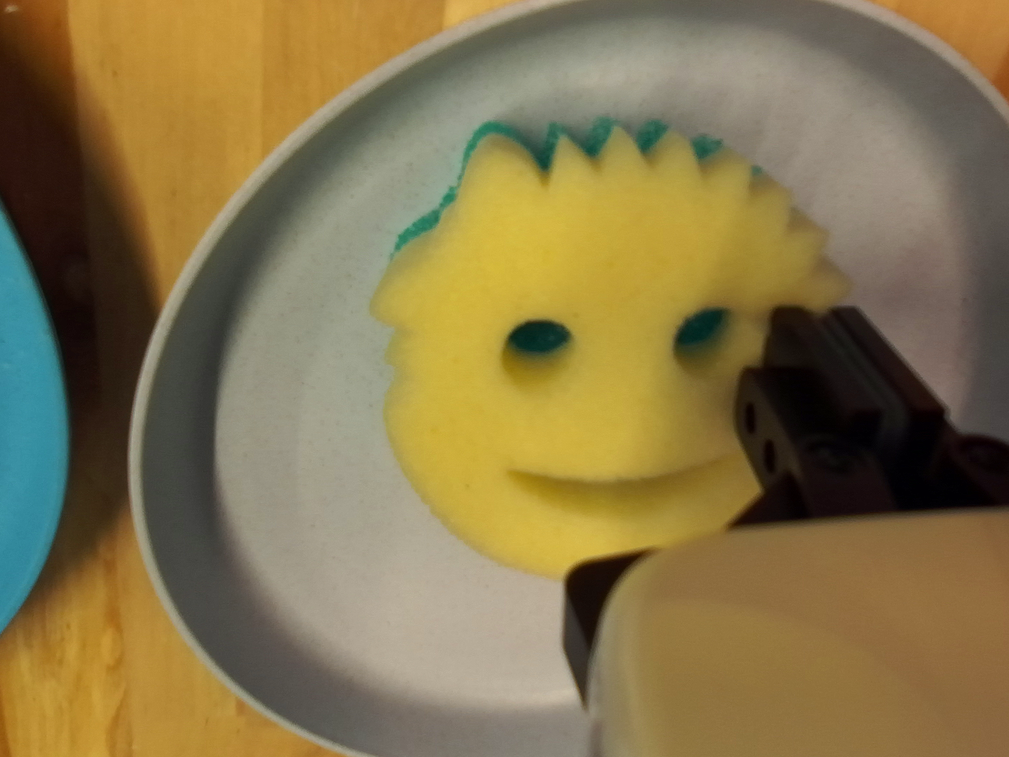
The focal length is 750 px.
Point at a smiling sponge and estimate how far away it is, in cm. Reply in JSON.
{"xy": [595, 270], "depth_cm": 14.4}
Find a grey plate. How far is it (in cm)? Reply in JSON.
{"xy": [384, 639], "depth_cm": 24.1}
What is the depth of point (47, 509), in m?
0.166
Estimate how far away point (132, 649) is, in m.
0.225
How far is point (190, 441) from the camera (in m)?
0.182
